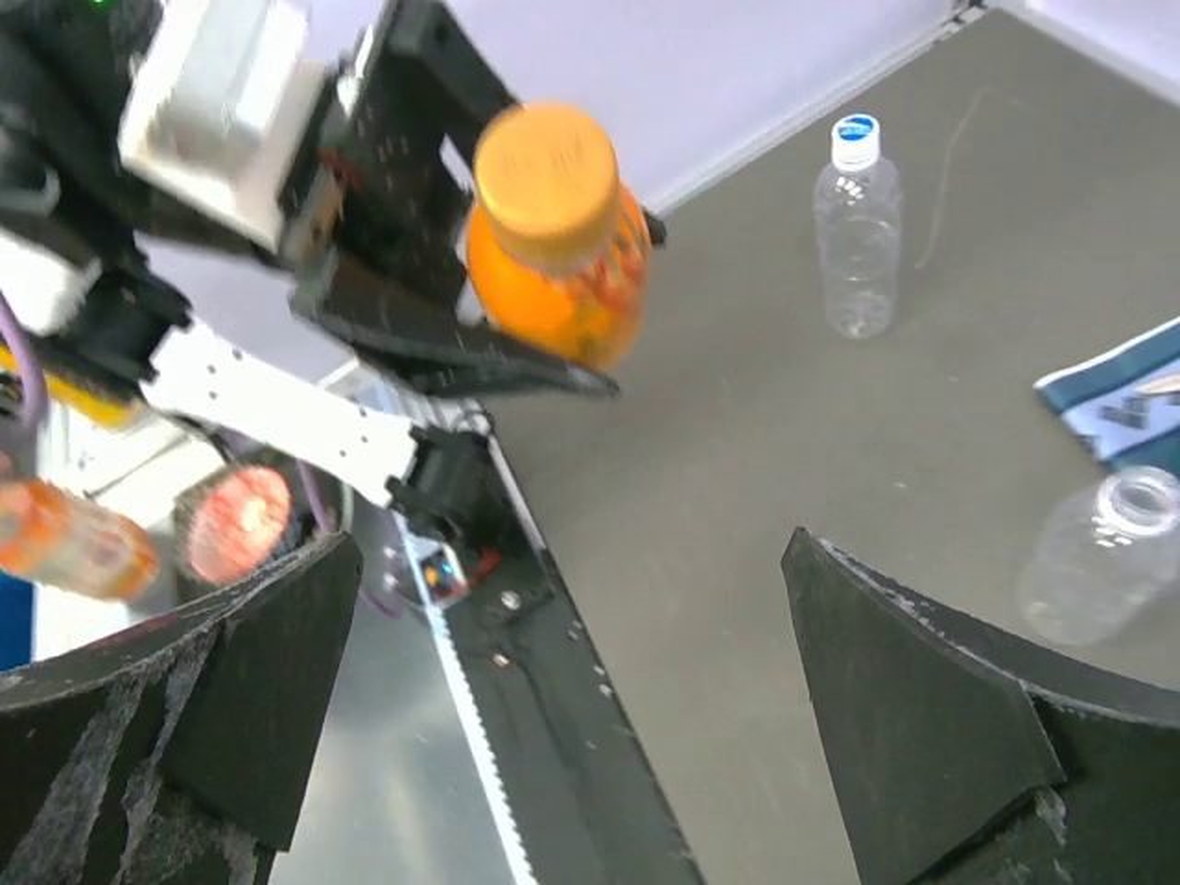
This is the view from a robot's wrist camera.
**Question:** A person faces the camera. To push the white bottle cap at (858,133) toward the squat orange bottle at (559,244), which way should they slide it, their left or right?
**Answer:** right

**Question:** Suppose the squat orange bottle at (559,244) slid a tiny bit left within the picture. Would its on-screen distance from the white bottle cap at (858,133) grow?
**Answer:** yes

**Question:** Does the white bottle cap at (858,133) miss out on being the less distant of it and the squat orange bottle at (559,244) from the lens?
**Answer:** yes

